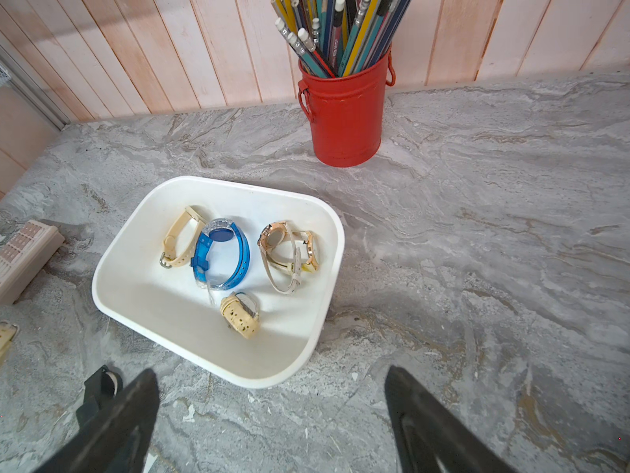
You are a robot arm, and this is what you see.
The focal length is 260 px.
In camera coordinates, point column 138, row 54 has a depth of 18.2 in.
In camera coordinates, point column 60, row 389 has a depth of 10.4 in.
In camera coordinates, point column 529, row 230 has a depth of 11.5 in.
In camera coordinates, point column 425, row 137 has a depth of 14.6 in.
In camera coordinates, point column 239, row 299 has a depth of 10.4 in.
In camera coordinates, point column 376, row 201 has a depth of 13.1 in.
